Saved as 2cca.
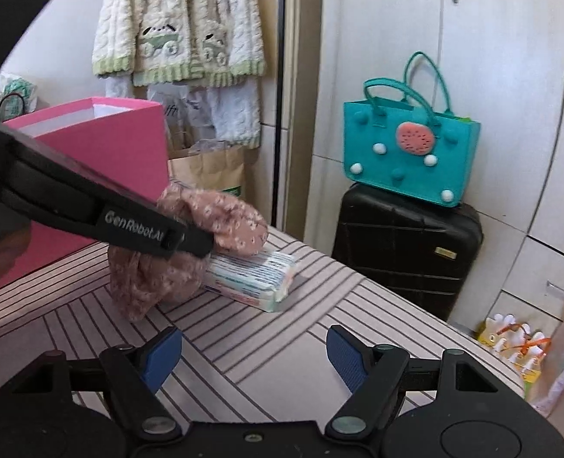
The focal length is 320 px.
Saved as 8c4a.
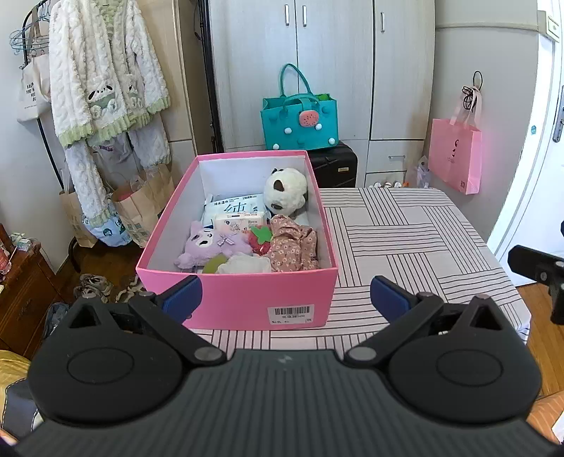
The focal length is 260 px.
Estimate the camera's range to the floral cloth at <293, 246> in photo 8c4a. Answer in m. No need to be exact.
0.34 m
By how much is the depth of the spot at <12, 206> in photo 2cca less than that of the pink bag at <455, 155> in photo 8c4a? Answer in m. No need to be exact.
0.83 m
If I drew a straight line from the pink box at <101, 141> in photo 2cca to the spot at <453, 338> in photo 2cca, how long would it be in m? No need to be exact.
0.31 m
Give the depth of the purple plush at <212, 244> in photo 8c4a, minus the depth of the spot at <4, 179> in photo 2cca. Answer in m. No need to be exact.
0.30 m
